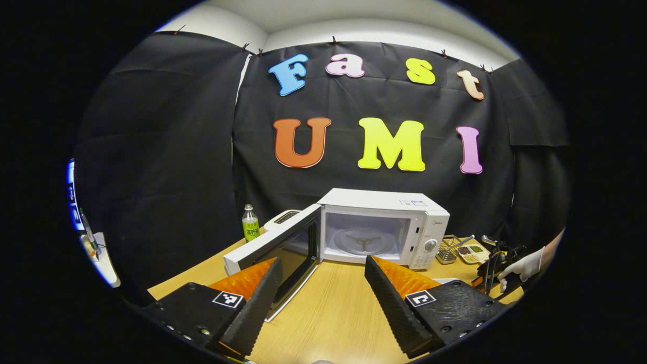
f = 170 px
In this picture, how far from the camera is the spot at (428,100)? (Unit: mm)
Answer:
672
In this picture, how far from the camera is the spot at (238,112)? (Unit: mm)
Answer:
815
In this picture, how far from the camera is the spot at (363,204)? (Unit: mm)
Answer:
467
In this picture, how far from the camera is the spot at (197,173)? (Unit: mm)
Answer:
660
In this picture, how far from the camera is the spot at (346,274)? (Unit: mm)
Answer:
436
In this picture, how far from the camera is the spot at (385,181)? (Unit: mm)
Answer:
760
